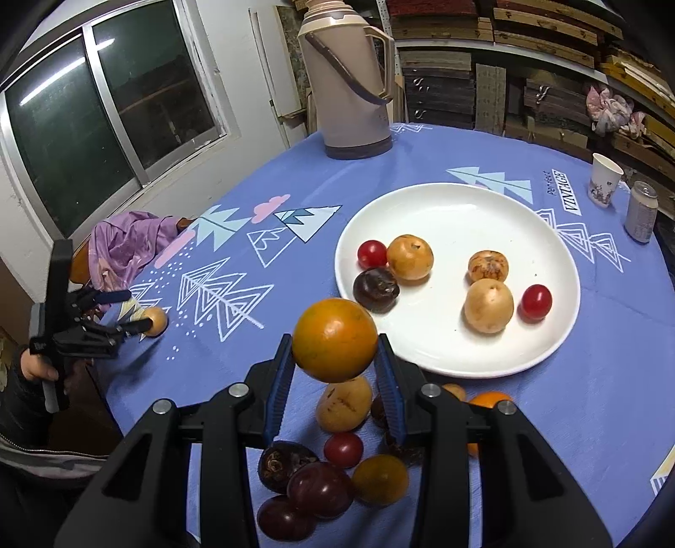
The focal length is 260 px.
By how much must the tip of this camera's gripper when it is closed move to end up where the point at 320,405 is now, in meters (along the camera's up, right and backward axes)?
(-0.053, -0.010, -0.037)

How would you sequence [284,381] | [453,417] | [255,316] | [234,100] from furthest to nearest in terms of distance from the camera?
1. [234,100]
2. [255,316]
3. [284,381]
4. [453,417]

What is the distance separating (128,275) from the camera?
73.5cm

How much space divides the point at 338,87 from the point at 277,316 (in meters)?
0.428

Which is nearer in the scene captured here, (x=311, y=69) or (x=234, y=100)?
(x=311, y=69)

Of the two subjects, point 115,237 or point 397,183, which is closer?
point 397,183

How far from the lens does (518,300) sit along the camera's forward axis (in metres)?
0.203

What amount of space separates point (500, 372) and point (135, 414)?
35.7 centimetres

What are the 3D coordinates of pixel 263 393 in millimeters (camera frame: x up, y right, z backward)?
(-37, -23, -75)

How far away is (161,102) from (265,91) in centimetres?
62.3

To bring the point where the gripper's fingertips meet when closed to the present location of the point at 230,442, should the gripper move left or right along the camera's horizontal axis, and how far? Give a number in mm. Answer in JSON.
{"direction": "left", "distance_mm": 27}

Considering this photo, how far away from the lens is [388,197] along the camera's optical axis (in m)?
0.307

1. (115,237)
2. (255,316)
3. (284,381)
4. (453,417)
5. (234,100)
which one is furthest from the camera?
(234,100)

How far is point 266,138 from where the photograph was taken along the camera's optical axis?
138.0 cm

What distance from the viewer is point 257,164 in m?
1.410

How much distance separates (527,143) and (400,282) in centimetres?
57.9

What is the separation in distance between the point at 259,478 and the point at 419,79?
1586 mm

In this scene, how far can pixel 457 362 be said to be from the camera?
0.589 feet

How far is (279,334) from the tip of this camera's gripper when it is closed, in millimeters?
131

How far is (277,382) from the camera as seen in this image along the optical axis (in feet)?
0.269

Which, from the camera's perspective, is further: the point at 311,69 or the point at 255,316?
the point at 311,69

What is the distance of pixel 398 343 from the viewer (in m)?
0.199

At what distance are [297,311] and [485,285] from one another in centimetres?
17.9

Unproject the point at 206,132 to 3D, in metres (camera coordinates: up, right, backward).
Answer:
(0.819, -0.715, -1.169)

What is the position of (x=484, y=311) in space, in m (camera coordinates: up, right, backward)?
(-0.026, 0.117, -0.176)

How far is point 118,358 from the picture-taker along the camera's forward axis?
262 mm

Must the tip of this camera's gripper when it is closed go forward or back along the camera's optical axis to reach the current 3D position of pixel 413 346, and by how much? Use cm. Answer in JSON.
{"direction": "forward", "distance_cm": 7.1}
